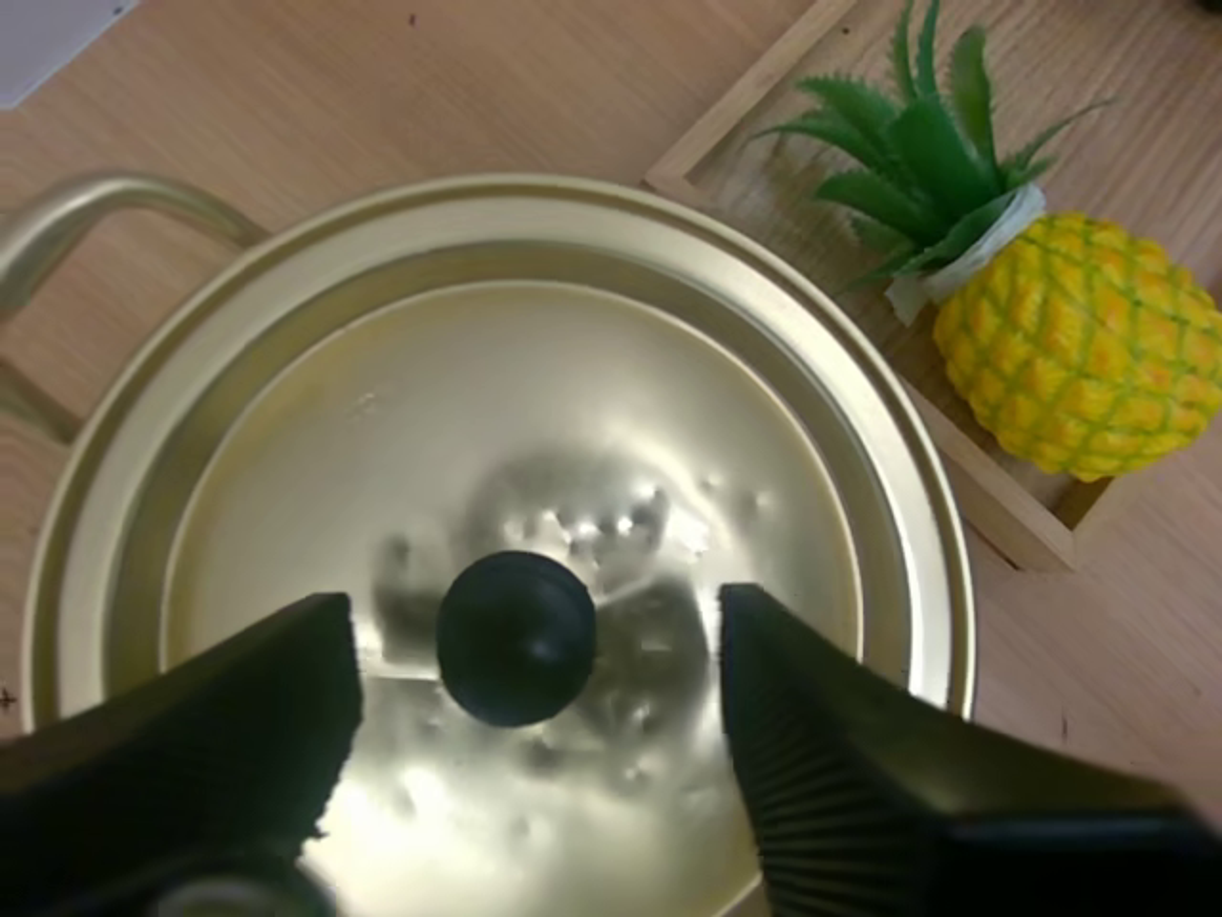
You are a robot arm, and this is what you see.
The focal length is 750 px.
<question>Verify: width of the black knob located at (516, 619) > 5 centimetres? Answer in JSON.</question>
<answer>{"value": false}</answer>
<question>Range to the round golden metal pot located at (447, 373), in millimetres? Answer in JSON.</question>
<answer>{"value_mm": 140}</answer>
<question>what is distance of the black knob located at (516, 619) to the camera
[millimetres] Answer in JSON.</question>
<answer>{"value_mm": 120}</answer>
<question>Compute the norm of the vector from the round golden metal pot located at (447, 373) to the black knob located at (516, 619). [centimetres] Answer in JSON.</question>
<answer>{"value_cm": 4.9}</answer>
